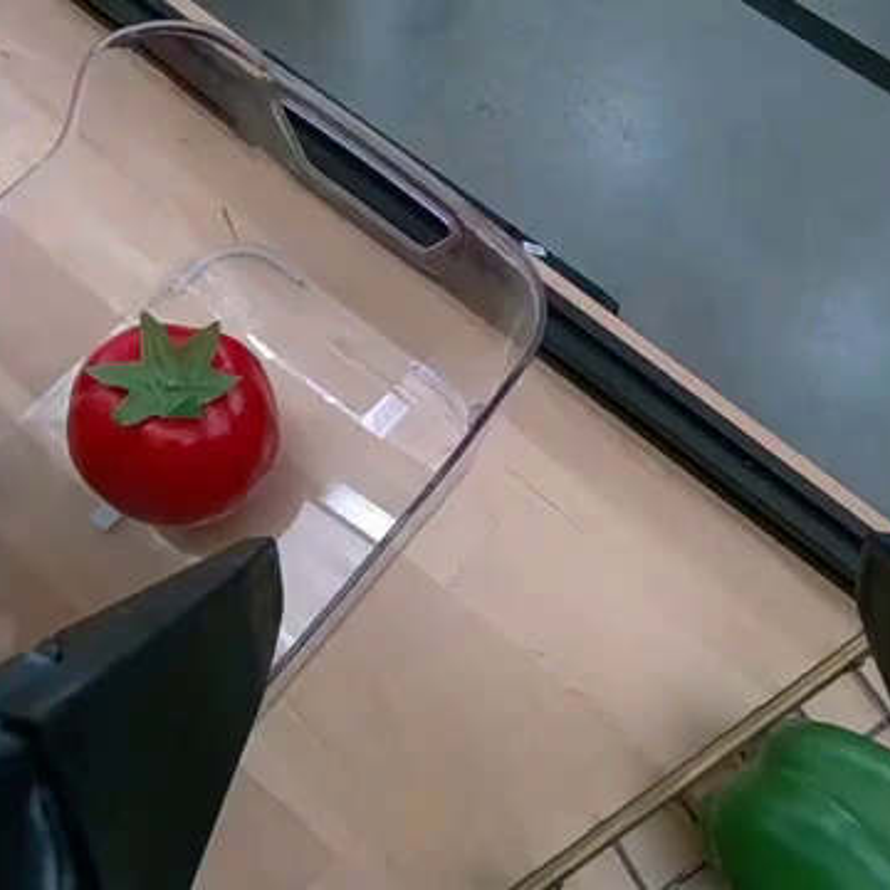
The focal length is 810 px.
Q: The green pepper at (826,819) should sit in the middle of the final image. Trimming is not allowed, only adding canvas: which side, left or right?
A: right
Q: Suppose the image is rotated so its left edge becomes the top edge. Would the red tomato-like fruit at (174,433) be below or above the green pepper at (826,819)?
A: above
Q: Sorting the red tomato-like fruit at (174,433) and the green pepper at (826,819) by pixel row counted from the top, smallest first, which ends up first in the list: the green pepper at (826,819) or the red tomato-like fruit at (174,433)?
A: the red tomato-like fruit
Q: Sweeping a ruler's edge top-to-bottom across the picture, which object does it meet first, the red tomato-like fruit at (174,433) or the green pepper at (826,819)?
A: the red tomato-like fruit
